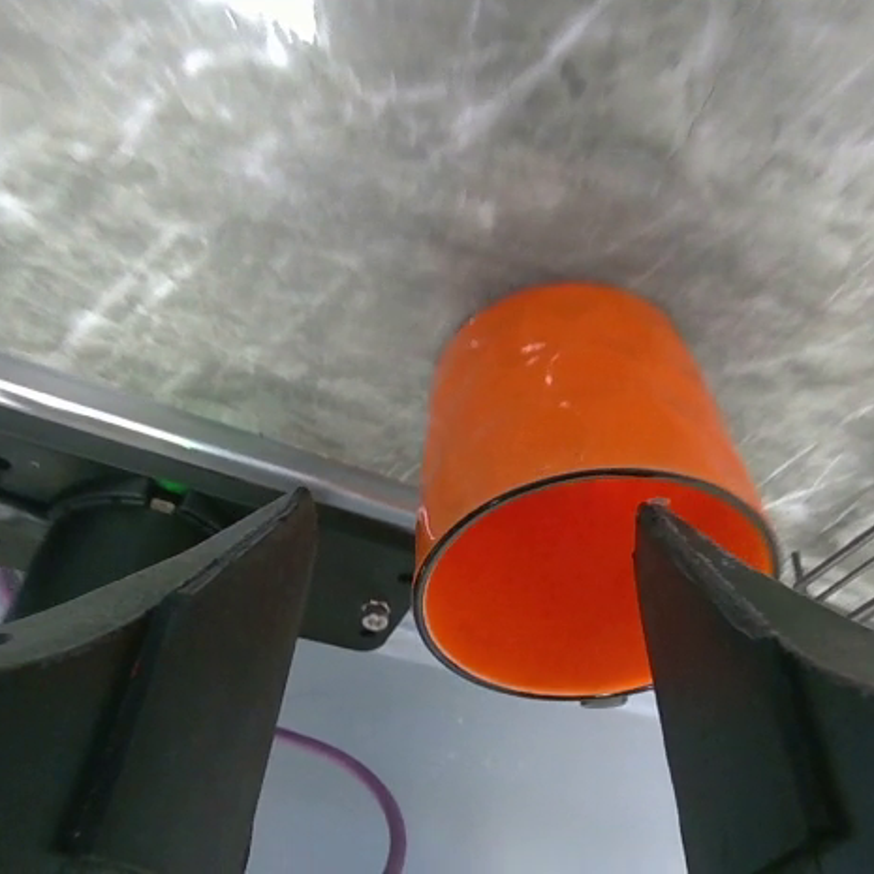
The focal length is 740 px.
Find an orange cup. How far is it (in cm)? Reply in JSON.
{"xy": [562, 480], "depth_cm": 14.9}
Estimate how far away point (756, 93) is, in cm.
18.2
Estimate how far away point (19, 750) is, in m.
0.060
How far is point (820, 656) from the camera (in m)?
0.073
